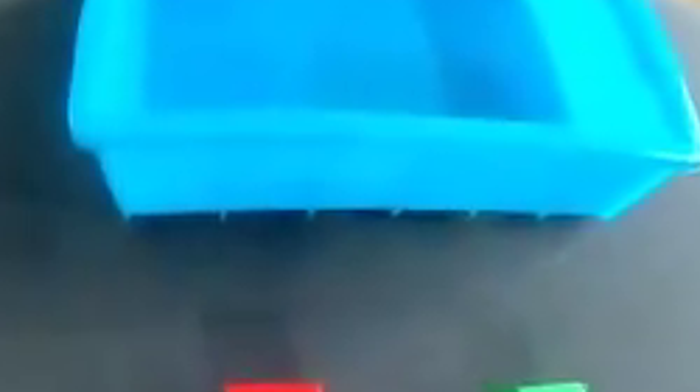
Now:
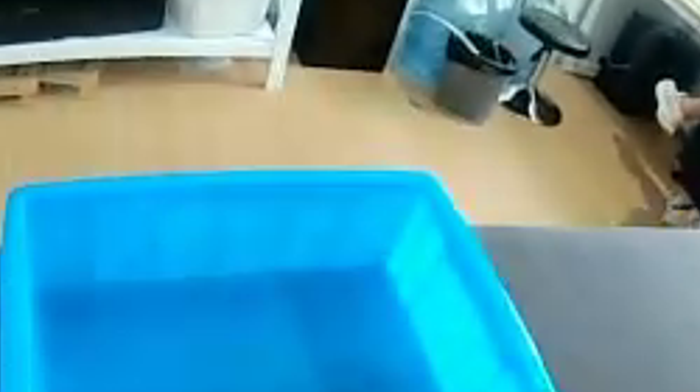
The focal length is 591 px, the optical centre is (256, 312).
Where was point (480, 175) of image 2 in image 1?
out of view
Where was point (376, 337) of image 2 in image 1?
[503, 42]
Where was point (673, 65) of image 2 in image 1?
out of view
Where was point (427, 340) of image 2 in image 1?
[557, 56]
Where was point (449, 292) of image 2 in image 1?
[584, 4]
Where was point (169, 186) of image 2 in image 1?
out of view
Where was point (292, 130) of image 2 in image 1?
out of view
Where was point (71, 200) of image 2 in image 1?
out of view
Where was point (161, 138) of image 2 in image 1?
out of view
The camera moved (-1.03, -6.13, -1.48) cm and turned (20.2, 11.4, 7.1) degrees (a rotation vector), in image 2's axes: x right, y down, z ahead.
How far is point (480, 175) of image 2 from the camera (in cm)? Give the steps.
In image 1: out of view, so can't triangulate
Depth ≈ 167.9 cm
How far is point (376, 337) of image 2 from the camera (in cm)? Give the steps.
In image 1: (503, 42)
Lens distortion: too large to triangulate
Depth ≈ 32.6 cm
